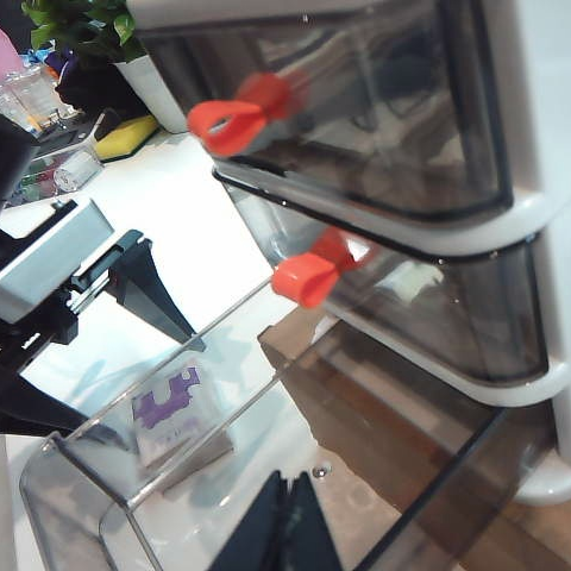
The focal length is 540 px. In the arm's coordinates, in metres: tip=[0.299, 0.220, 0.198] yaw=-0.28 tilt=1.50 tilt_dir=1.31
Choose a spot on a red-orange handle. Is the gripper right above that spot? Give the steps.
Red-orange handle: at (228, 125)
Spot straight below the gripper: below the image
Offset right in the image: about -0.007 m
Offset up in the image: about 0.068 m
Image right, in the arm's axes = (cos(yaw), sin(yaw)) = (cos(-0.28), sin(-0.28)) = (0.961, -0.276)
Image up, in the arm's axes = (-sin(yaw), cos(yaw)) = (0.276, 0.961)
Move = offset right * image right + offset up * image up = -0.007 * (0.961, -0.276) + 0.068 * (0.276, 0.961) = (0.012, 0.067) m
Target = tip + move = (0.299, 0.220) + (0.012, 0.067) = (0.311, 0.287) m
Distance to move = sqrt(0.012^2 + 0.067^2) = 0.068 m
Lined up (within 0.02 m)? 0.068 >= 0.02, so no
